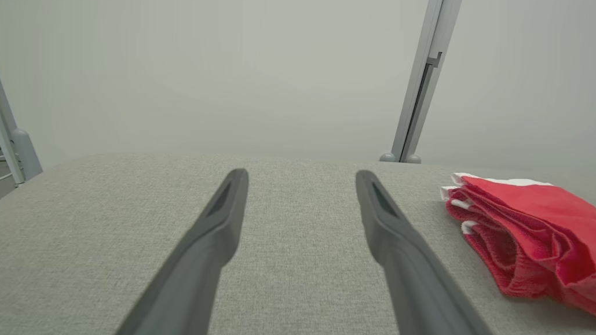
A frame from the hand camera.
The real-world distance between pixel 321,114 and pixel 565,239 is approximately 0.562 m.
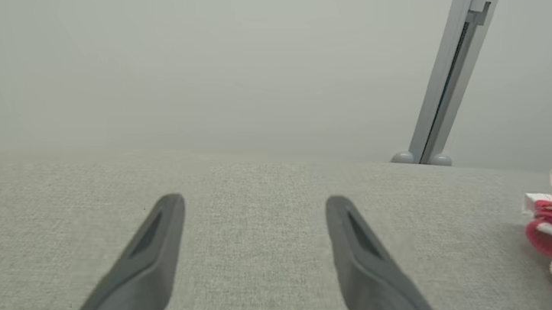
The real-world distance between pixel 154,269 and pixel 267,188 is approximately 0.256 m.
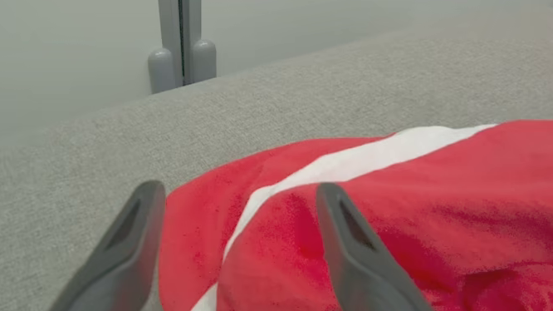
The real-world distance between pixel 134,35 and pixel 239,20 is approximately 0.166 m.
